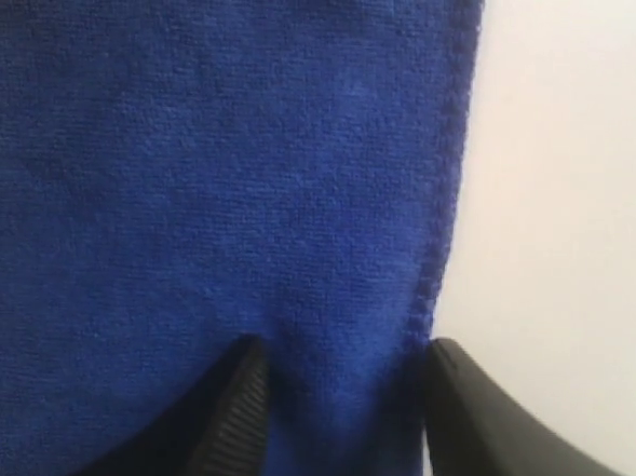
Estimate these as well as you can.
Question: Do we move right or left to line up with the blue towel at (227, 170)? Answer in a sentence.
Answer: From the hand's current position, the blue towel at (227, 170) is to the left.

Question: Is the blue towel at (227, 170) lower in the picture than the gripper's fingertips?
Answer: No.

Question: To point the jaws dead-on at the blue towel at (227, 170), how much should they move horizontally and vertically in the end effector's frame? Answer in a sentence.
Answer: To line the gripper up with the blue towel at (227, 170) in its own frame, it should move 25 millimeters left and 45 millimeters up.

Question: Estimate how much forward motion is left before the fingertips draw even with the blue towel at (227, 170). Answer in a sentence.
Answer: The gripper's remaining advance to be level with the blue towel at (227, 170) is 13 millimeters.

